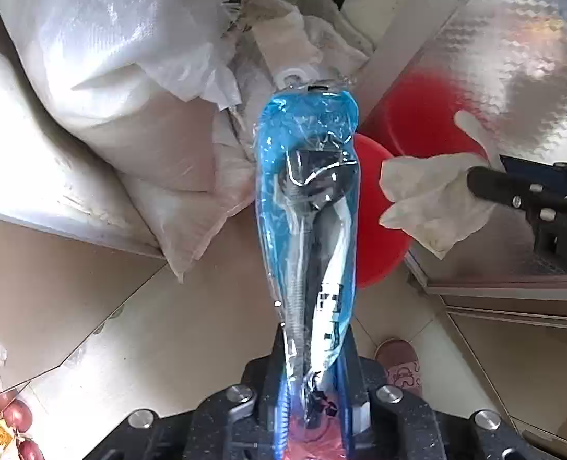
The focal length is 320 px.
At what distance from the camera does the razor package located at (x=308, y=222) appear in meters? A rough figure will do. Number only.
0.10
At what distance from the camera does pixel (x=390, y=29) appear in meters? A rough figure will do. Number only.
0.27
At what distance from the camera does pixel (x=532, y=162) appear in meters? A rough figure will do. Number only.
0.14
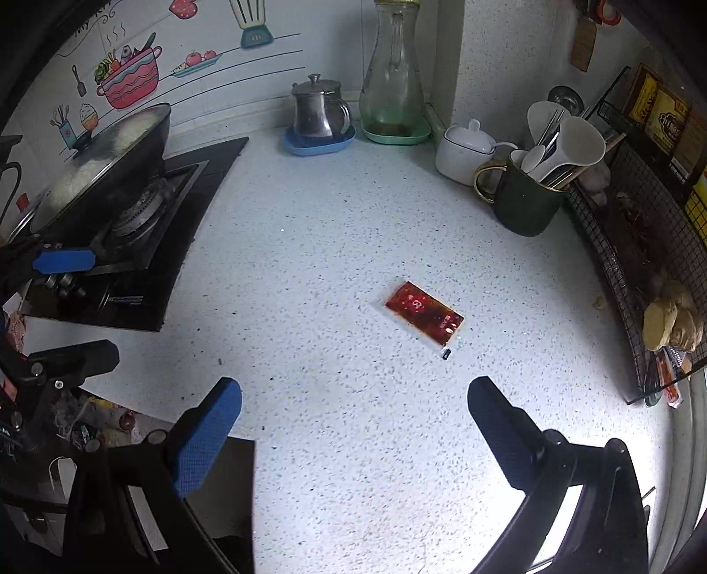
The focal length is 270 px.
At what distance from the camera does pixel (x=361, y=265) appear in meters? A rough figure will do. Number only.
0.27
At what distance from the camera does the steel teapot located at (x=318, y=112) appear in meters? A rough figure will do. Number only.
0.34
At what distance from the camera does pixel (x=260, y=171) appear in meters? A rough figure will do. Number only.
0.37
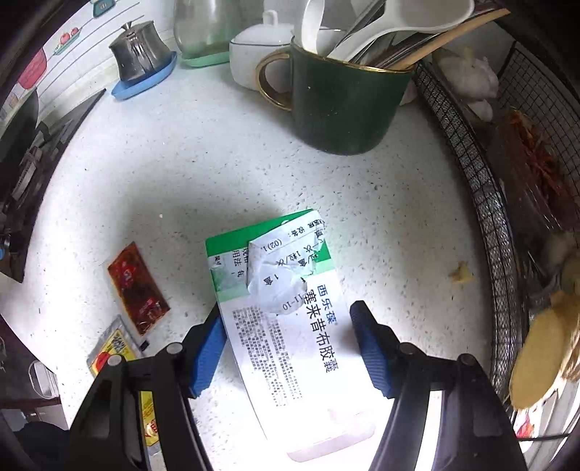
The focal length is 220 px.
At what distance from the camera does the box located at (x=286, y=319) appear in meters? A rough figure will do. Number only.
0.10
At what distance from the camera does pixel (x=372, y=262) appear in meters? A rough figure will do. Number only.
0.14
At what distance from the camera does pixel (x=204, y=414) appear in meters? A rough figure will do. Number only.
0.11
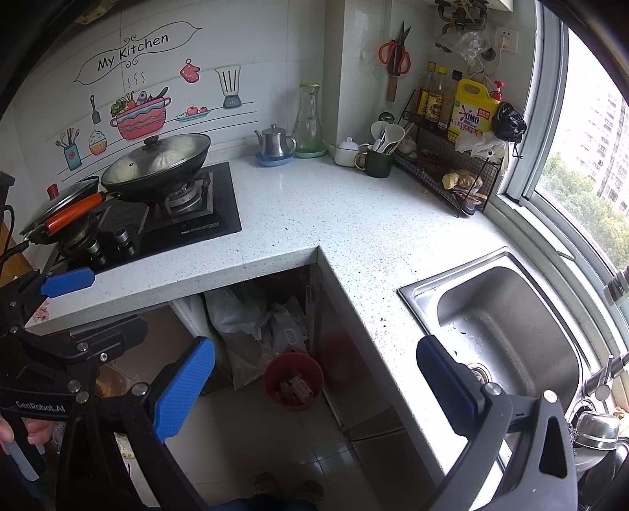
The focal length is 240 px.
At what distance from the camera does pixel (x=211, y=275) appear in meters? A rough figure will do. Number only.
0.42
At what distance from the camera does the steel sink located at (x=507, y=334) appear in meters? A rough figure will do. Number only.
0.48
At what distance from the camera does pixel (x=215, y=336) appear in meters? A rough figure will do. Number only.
0.80
